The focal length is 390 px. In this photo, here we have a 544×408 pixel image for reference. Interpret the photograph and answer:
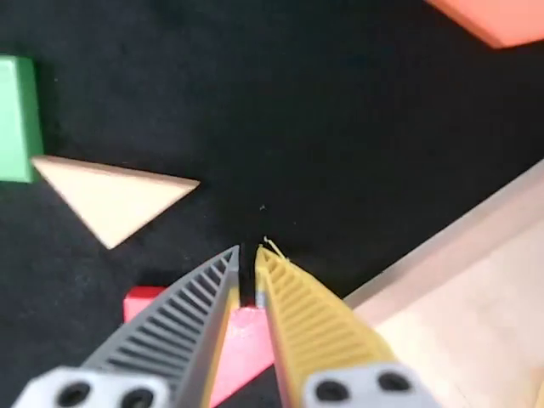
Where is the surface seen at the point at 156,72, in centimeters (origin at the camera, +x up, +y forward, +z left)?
(3.5, 10.8, 3.0)

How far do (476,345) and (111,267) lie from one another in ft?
0.389

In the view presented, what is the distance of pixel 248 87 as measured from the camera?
0.107 metres

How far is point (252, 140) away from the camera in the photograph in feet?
0.364

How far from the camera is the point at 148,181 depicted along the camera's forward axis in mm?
110

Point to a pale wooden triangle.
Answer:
(115,200)

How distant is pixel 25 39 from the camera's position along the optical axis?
108 mm

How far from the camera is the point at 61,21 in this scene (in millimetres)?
106

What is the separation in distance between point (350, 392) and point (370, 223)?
55mm

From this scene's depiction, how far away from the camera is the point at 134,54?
0.107 m

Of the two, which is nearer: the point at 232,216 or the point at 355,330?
the point at 355,330

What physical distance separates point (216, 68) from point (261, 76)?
1.3 cm

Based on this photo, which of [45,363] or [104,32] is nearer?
[104,32]

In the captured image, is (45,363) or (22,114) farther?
(45,363)

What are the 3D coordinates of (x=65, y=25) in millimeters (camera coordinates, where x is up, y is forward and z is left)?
(48, 106, 54)

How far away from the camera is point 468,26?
0.098 metres

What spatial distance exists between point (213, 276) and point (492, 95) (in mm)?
90

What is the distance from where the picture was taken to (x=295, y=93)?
106 mm
